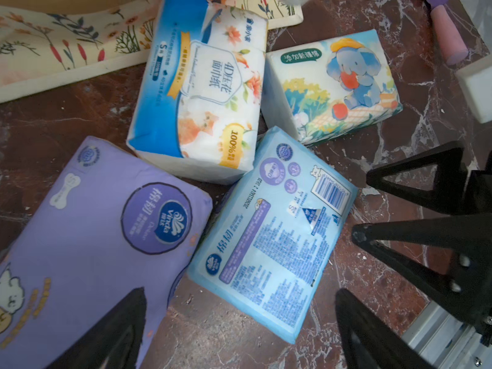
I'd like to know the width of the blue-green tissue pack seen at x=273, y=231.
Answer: 3.8 in.
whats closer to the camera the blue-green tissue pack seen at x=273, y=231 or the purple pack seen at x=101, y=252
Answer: The purple pack.
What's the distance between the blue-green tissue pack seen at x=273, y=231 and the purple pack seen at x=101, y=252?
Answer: 4.6 in.
